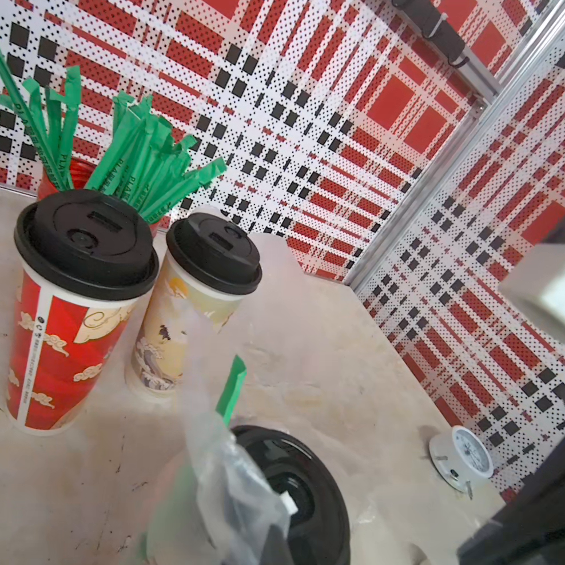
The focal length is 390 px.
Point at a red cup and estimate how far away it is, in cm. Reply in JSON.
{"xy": [81, 233], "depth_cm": 23.4}
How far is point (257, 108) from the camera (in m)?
0.64
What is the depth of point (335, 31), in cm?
58.8
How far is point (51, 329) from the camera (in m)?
0.25
